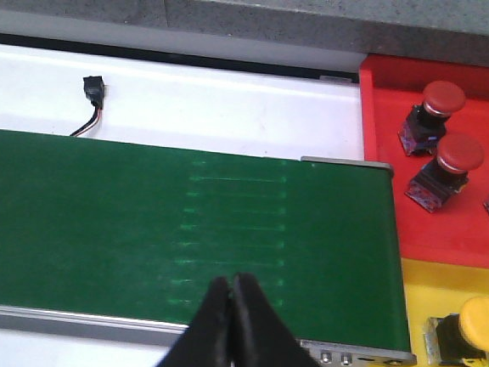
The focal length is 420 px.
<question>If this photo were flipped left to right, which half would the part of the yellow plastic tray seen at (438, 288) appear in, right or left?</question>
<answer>Left</answer>
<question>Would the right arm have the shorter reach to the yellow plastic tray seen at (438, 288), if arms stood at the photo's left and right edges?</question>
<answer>Yes</answer>
